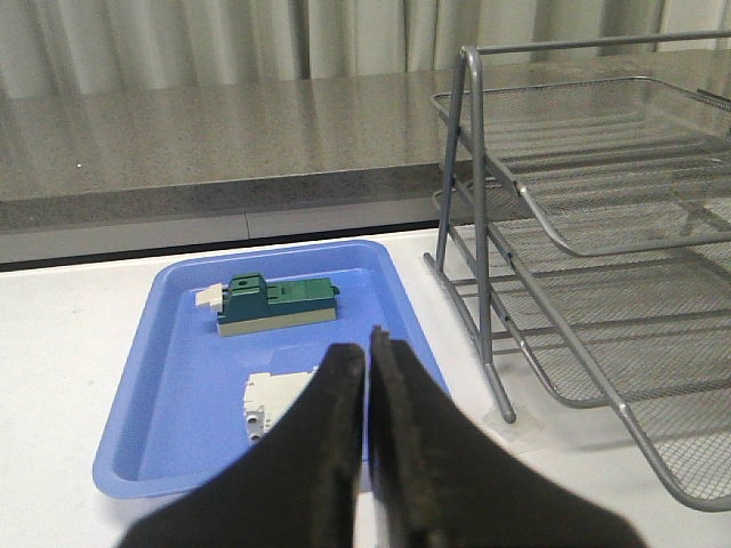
farther from camera: the surface at x=343, y=177 or the breaker at pixel x=275, y=400?
The surface at x=343, y=177 is the more distant one.
Could you check if the blue tray at pixel x=161, y=389 is closer to the camera than 74 cm? Answer yes or no.
Yes.
how far the blue tray at pixel x=161, y=389 from the block at pixel x=280, y=304
Round it.
I get 13 cm.
The surface at x=190, y=187 nearer to the lens than the block at pixel x=280, y=304? Answer yes or no.
No.
